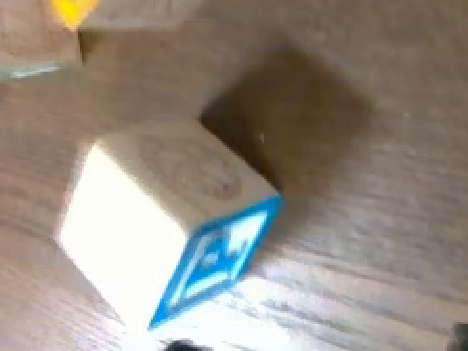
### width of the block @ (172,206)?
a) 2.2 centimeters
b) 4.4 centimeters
b

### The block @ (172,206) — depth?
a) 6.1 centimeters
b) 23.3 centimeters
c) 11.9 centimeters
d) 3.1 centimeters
c

